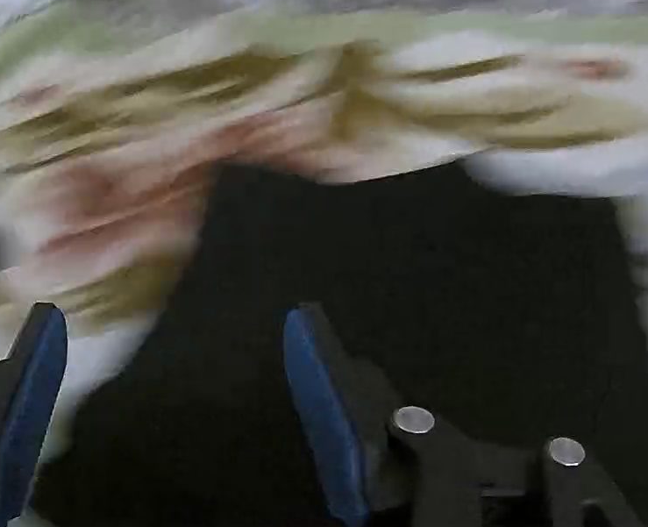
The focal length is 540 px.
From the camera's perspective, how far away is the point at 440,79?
356mm

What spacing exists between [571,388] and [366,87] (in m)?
0.27

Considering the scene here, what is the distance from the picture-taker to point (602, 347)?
0.600ft

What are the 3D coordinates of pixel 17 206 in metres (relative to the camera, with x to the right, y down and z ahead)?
(-0.203, -0.035, 0.316)

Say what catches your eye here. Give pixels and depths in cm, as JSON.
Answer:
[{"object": "black pants", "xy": [394, 337], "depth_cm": 20.2}]

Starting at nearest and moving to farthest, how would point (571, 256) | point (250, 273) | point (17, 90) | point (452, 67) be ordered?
point (571, 256)
point (250, 273)
point (452, 67)
point (17, 90)

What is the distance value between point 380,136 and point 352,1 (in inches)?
8.81

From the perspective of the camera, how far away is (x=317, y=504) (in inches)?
6.44

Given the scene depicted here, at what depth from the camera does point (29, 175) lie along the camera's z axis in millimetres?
329

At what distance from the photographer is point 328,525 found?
15.8 centimetres

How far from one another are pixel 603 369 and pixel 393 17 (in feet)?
1.17

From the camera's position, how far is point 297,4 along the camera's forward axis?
496 millimetres

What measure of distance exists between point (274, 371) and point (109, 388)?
68 mm

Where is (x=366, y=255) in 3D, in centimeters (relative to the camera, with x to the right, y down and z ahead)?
(1.8, -0.3, 23.0)

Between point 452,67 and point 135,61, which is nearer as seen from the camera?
point 452,67

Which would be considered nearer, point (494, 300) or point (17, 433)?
point (17, 433)

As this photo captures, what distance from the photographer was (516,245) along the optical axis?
8.58 inches

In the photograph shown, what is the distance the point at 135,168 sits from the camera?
0.34 meters
